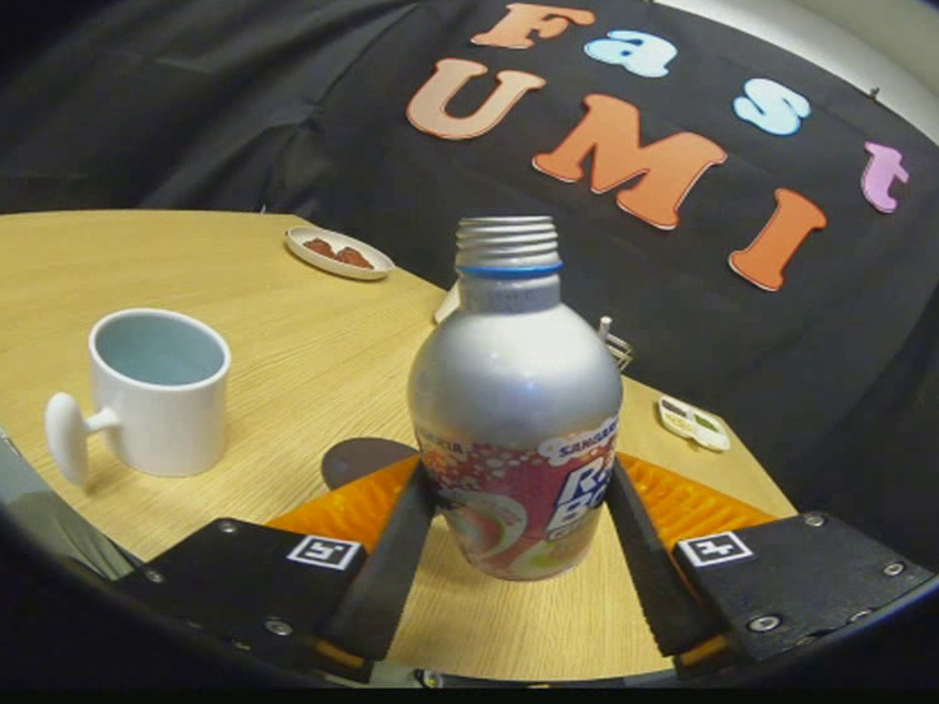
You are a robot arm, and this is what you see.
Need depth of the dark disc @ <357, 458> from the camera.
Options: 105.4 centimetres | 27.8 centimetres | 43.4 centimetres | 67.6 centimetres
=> 27.8 centimetres
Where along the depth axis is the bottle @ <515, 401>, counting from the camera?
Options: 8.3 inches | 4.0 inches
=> 4.0 inches
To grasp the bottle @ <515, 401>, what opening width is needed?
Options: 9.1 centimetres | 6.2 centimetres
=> 6.2 centimetres
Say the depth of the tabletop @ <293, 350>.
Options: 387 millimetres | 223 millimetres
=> 387 millimetres
